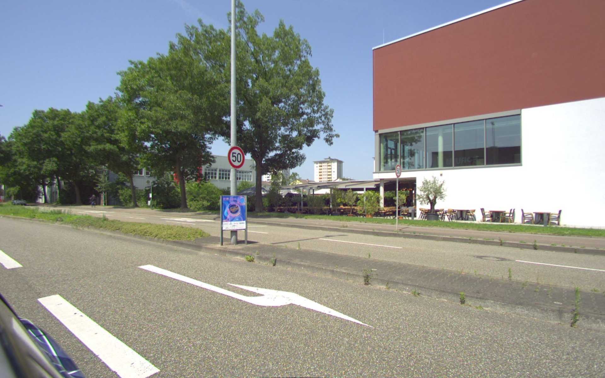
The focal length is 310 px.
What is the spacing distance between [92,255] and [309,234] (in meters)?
8.51

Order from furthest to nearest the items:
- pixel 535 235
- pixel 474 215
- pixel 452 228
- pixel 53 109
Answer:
pixel 53 109
pixel 474 215
pixel 452 228
pixel 535 235

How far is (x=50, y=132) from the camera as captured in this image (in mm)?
52340

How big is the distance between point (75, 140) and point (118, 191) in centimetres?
2462

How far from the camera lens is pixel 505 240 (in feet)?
36.8

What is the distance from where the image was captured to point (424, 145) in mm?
24223

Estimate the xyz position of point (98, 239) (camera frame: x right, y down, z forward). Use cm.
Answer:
(-678, 169, 1066)

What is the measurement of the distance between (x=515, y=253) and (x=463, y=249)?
136 cm

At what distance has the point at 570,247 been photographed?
9.92m

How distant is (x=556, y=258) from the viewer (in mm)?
8257

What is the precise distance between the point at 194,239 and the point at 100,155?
34380 mm

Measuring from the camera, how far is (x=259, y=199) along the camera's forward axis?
84.3ft

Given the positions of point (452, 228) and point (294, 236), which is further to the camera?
point (452, 228)

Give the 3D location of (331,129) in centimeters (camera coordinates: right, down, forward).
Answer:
(252, -427, 2380)

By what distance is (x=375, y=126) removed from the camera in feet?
88.5

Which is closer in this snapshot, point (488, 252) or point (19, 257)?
point (19, 257)

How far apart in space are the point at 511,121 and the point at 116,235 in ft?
79.1

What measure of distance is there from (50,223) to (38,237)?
6.06m

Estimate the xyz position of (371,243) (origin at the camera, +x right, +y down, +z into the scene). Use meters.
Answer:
(2.59, 1.88, 11.06)

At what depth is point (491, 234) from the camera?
41.8ft

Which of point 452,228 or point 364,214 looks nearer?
point 452,228

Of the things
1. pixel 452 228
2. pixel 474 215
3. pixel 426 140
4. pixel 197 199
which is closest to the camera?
pixel 452 228

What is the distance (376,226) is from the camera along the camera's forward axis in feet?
54.4
